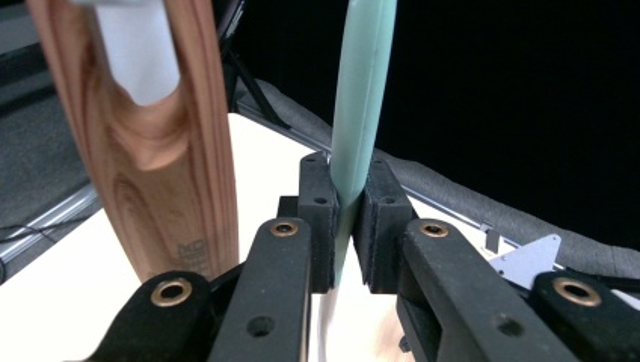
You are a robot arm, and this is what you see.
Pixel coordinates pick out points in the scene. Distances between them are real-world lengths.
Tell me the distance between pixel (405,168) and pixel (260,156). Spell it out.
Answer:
one hundred centimetres
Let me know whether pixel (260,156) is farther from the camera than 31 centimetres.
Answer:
yep
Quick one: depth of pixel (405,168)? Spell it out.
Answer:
one hundred forty-six centimetres
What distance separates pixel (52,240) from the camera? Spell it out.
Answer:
one hundred six centimetres
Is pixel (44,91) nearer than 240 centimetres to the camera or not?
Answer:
yep
